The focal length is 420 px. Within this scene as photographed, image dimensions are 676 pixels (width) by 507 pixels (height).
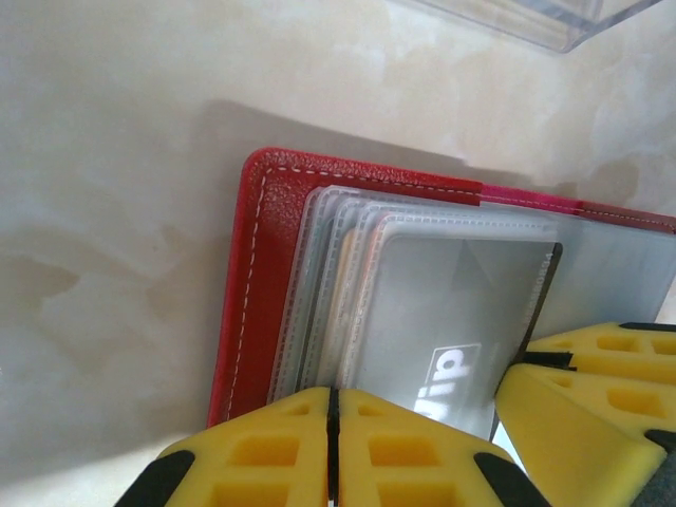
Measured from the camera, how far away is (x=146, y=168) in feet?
0.237

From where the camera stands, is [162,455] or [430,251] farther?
[430,251]

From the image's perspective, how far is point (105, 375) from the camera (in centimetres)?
8.0

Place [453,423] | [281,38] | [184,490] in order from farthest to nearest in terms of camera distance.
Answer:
[453,423] > [281,38] > [184,490]

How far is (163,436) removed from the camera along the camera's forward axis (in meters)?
0.090

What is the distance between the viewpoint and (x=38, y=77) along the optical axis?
2.44 inches

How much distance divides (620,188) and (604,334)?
4.8 centimetres

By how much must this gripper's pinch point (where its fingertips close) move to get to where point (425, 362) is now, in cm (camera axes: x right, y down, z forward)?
(2.1, -0.9, 0.5)

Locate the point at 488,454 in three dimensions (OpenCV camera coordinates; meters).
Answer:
(0.024, 0.030, 0.063)

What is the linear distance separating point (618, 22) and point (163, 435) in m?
0.151

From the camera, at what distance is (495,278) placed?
9.8 cm

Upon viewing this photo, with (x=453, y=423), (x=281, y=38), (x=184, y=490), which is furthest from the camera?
(x=453, y=423)

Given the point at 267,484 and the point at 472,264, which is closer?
the point at 267,484

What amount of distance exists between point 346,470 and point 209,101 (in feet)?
0.211

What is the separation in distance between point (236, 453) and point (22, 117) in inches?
2.45

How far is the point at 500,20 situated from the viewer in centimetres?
9.3

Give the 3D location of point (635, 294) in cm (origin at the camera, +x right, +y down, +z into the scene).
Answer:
(10.2, 1.2, 13.7)

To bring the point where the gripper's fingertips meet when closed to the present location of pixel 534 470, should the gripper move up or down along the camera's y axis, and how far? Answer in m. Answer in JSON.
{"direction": "down", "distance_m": 0.018}

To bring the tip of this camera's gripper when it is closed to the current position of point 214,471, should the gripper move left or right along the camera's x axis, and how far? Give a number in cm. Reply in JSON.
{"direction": "left", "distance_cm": 1.7}

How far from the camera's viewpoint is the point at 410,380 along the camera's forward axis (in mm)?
98

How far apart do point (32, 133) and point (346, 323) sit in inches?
2.50

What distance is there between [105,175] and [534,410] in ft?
0.351

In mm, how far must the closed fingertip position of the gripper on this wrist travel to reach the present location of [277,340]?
23

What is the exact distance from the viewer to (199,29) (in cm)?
6.9

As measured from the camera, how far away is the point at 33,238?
68mm

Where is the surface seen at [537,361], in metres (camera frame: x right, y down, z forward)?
(0.058, 0.029, 0.116)

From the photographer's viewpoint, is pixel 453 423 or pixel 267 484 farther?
pixel 453 423
